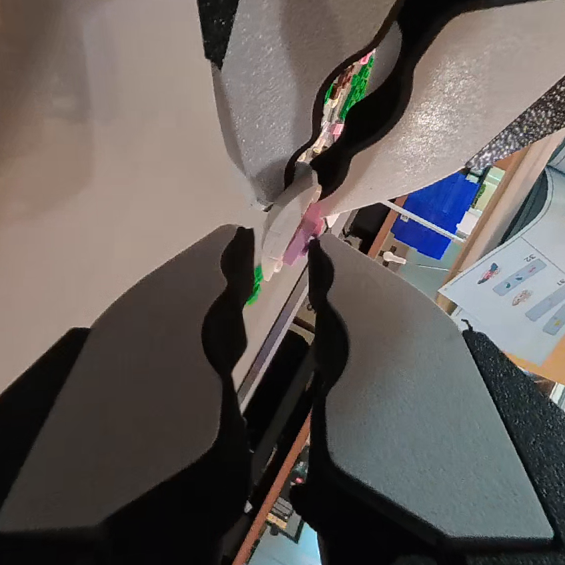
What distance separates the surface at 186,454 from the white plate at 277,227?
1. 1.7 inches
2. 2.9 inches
2.
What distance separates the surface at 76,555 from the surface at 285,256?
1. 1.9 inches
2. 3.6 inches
2.
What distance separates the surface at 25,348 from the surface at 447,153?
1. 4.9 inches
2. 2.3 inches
1.
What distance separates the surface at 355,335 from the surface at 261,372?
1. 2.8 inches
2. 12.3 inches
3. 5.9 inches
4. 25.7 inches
4.
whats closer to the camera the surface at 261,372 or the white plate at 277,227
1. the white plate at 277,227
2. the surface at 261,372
1.
